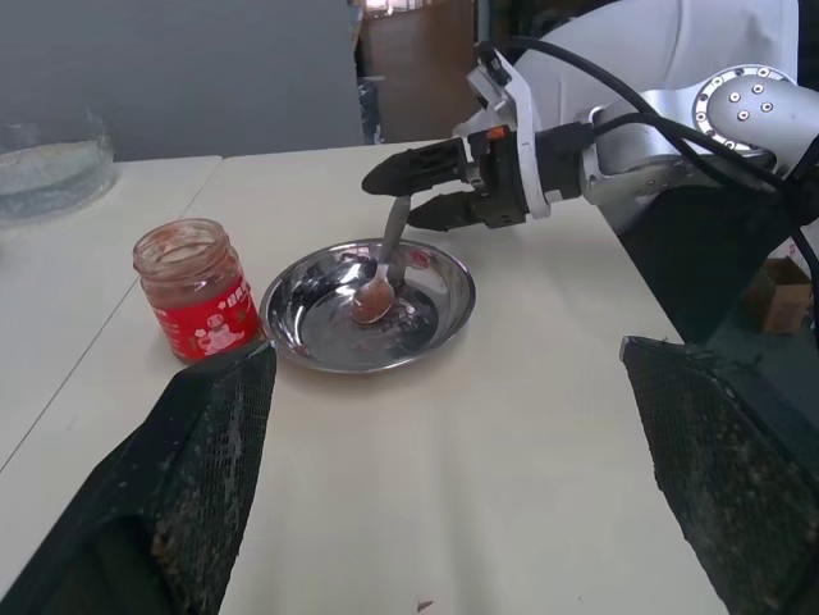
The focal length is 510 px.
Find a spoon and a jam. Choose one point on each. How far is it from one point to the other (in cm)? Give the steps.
Spoon: pixel (380, 274), depth ≈ 35.6 cm
Jam: pixel (193, 290), depth ≈ 28.8 cm
Offset across the image ≈ 10.4 cm
Depth offset = 35.6 - 28.8 = 6.8 cm
Distance = sqrt(offset across the image^2 + depth offset^2) = sqrt(10.4^2 + 6.8^2) = 12.4 cm
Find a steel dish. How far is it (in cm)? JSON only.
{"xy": [442, 306], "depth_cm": 33.6}
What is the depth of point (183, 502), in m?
0.061
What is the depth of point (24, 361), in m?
0.339
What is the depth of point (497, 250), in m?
0.398
